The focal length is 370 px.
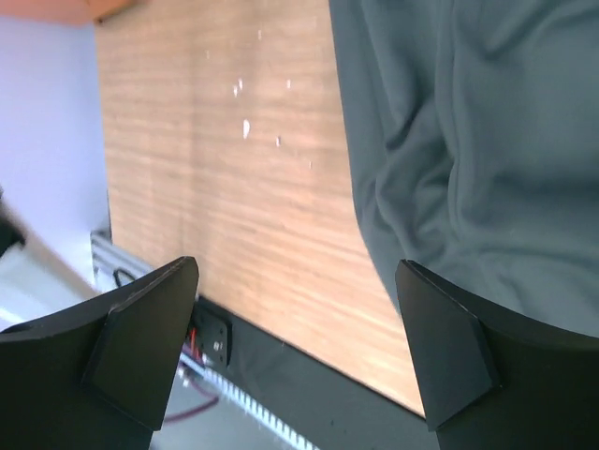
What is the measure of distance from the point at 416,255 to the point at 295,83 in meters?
0.185

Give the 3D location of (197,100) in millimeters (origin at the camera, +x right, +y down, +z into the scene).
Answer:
(-119, -142, 421)

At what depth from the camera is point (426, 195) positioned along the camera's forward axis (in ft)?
0.844

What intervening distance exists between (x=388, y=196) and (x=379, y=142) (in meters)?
0.041

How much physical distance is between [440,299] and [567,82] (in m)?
0.178

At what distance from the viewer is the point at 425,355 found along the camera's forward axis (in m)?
0.117

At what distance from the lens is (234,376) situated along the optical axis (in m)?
0.475

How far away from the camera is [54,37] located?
57.2cm

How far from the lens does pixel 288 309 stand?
0.390 meters

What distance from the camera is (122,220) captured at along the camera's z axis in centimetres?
60.2

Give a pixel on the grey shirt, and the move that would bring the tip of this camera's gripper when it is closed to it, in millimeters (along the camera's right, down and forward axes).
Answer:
(478, 141), offset (114, -70, 77)

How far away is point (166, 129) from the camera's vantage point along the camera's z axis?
472 mm

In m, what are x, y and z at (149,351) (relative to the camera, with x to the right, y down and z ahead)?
(-0.044, 0.037, 0.106)

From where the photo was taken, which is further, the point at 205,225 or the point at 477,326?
the point at 205,225

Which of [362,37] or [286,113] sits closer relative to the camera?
[362,37]

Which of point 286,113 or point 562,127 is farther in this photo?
point 286,113

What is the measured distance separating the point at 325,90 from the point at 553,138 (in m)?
0.173

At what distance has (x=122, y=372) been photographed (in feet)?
0.295
